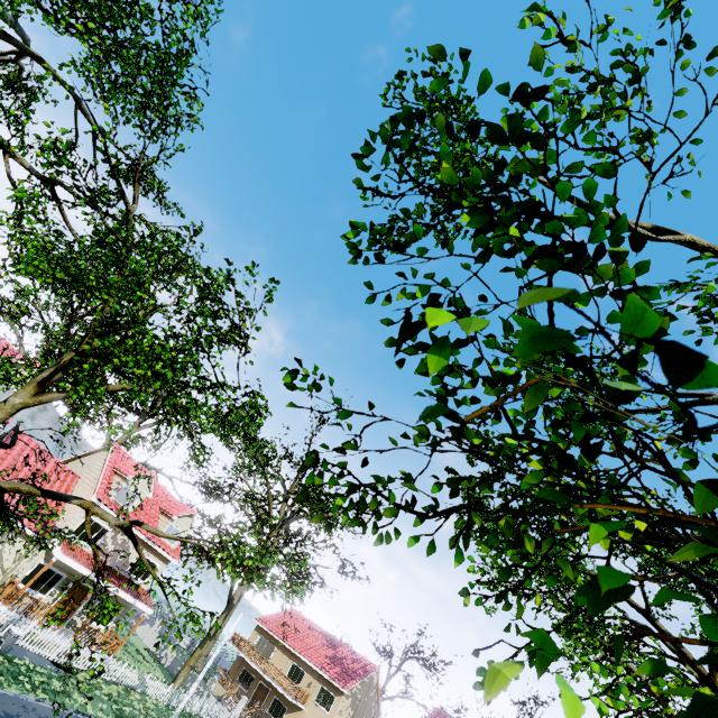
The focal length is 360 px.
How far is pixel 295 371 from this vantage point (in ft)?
10.4

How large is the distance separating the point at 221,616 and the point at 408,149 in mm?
37645

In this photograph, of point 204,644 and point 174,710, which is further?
point 204,644

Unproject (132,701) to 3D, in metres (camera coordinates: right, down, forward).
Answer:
(-13.03, 19.75, 20.69)

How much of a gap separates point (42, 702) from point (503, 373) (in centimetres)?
2437

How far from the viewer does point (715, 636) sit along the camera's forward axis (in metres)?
0.91

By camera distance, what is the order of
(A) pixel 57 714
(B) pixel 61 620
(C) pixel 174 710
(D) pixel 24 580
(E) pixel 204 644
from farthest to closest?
1. (E) pixel 204 644
2. (C) pixel 174 710
3. (B) pixel 61 620
4. (D) pixel 24 580
5. (A) pixel 57 714

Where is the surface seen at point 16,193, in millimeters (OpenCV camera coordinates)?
(-5702, -2753, 5973)

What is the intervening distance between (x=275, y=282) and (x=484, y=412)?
18.9 ft

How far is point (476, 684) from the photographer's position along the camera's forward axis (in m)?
3.72

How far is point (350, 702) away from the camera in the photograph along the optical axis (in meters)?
35.2

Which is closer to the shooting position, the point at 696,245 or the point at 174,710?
the point at 696,245

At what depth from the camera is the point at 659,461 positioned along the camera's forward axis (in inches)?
93.0

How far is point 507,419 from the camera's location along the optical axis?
7.60ft

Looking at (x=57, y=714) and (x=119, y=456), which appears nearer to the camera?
(x=57, y=714)

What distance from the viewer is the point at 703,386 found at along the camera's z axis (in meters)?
0.57

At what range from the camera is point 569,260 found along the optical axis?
1769 mm

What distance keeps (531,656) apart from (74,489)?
103ft

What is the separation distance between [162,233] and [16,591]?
68.4 ft

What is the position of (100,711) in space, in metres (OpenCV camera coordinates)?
(-12.56, 17.14, 17.44)

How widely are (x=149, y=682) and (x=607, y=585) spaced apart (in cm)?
3302

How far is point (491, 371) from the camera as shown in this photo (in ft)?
7.39

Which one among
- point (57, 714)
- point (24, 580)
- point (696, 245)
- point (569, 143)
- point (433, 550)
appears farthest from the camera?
point (24, 580)
